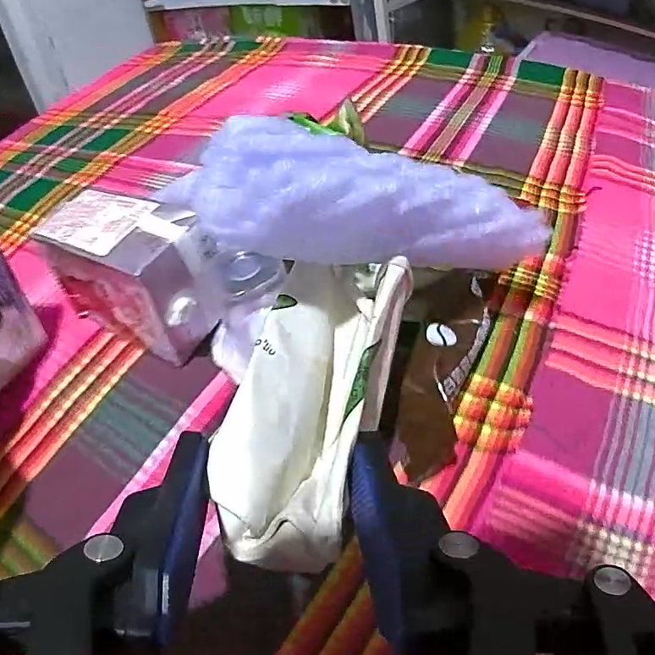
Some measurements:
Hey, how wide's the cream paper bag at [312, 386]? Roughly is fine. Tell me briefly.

Maybe 35 millimeters.

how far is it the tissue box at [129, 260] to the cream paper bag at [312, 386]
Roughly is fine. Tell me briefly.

It comes to 87 millimeters.

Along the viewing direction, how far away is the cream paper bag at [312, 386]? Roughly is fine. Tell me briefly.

I'd estimate 122 millimeters.

